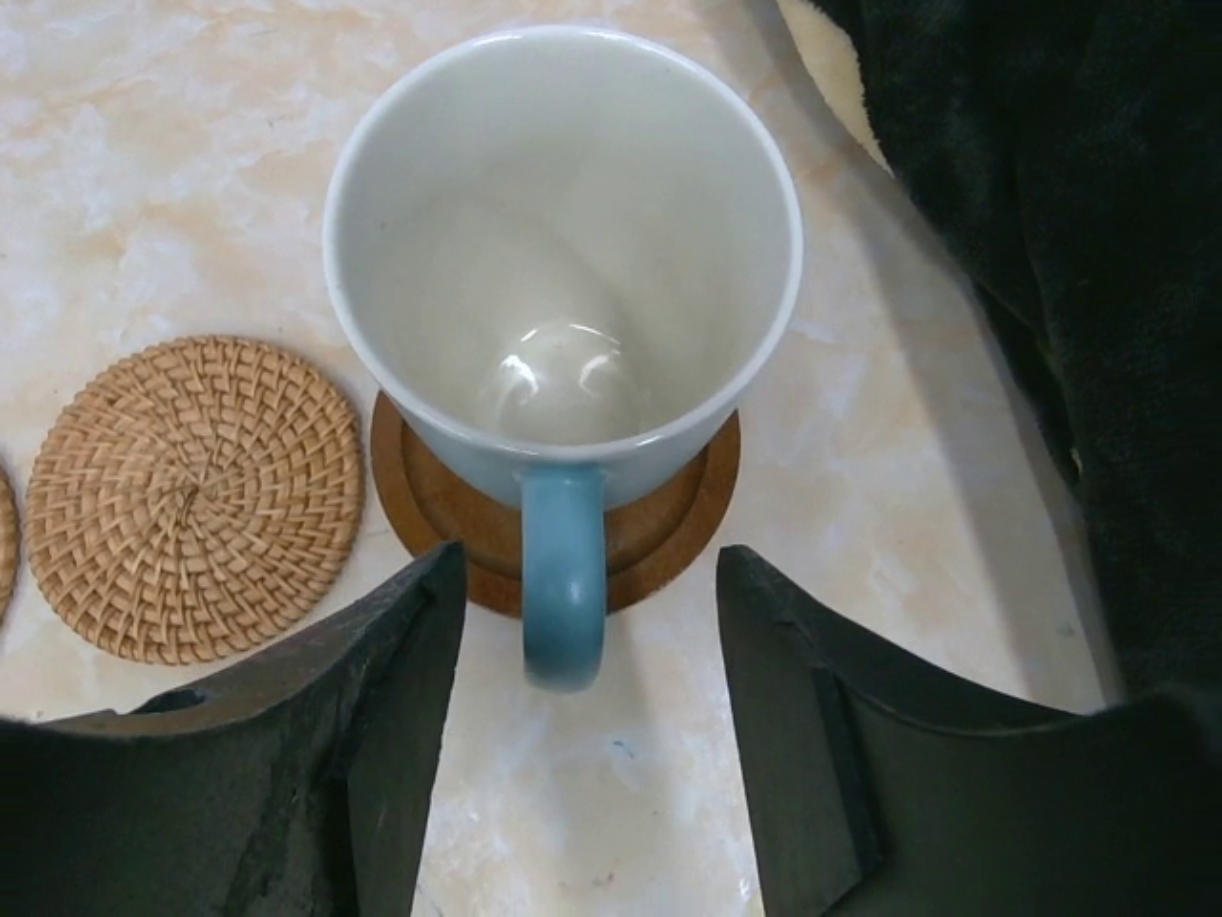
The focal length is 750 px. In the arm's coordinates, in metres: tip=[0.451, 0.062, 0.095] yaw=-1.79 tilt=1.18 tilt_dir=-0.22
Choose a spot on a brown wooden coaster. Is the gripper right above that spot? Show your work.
Brown wooden coaster: pixel (659, 533)
Spot straight below the gripper: (592, 566)
Offset right in the image ~ 0.019 m
Offset up in the image ~ 0.021 m
Image right, in the arm's axes = (cos(yaw), sin(yaw)) = (cos(-1.79), sin(-1.79)) = (-0.217, -0.976)
Image up, in the arm's axes = (-sin(yaw), cos(yaw)) = (0.976, -0.217)
Move = offset right * image right + offset up * image up = 0.019 * (-0.217, -0.976) + 0.021 * (0.976, -0.217) = (0.016, -0.023) m
New position = tip + move = (0.451, 0.062) + (0.016, -0.023) = (0.467, 0.039) m
Length of the move = sqrt(0.016**2 + (-0.023)**2) = 0.028 m
Lined up (within 0.02 m)? 0.028 >= 0.02, so no
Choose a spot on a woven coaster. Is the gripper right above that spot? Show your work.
Woven coaster: pixel (197, 486)
Spot straight below the gripper: (592, 566)
Offset right in the image ~ -0.116 m
Offset up in the image ~ 0.034 m
Image right, in the arm's axes = (cos(yaw), sin(yaw)) = (cos(-1.79), sin(-1.79)) = (-0.217, -0.976)
Image up, in the arm's axes = (-sin(yaw), cos(yaw)) = (0.976, -0.217)
Move = offset right * image right + offset up * image up = -0.116 * (-0.217, -0.976) + 0.034 * (0.976, -0.217) = (0.058, 0.106) m
New position = tip + move = (0.451, 0.062) + (0.058, 0.106) = (0.509, 0.168) m
Length of the move = sqrt(0.058**2 + 0.106**2) = 0.121 m
Lined up (within 0.02 m)? 0.121 >= 0.02, so no
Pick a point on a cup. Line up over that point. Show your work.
Cup: pixel (562, 220)
Spot straight below the gripper: (592, 566)
Offset right in the image ~ -0.009 m
Offset up in the image ~ 0.085 m
Image right, in the arm's axes = (cos(yaw), sin(yaw)) = (cos(-1.79), sin(-1.79)) = (-0.217, -0.976)
Image up, in the arm's axes = (-sin(yaw), cos(yaw)) = (0.976, -0.217)
Move = offset right * image right + offset up * image up = -0.009 * (-0.217, -0.976) + 0.085 * (0.976, -0.217) = (0.085, -0.010) m
New position = tip + move = (0.451, 0.062) + (0.085, -0.010) = (0.536, 0.052) m
Length of the move = sqrt(0.085**2 + (-0.010)**2) = 0.086 m
Lined up to begin with (within 0.02 m)? 0.086 >= 0.02, so no
